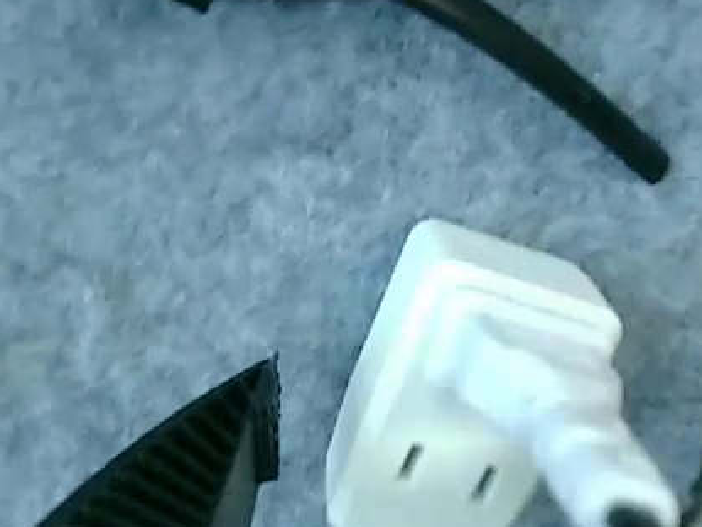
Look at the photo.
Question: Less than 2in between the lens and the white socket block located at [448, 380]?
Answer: No.

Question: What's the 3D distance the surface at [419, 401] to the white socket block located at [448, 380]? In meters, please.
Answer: About 0.005m.

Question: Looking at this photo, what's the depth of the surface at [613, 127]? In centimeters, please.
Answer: About 10.4cm.

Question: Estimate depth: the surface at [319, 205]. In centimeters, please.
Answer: About 11.2cm.

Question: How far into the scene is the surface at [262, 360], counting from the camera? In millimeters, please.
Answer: About 123mm.

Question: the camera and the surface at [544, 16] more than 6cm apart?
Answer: Yes.

